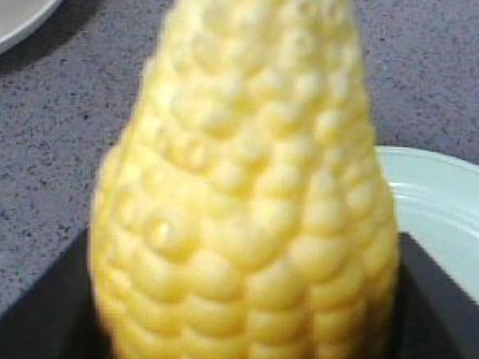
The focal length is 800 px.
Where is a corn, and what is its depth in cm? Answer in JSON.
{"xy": [243, 256], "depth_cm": 8.4}
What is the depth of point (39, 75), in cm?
44.2
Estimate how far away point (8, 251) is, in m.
0.37
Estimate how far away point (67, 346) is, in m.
0.08
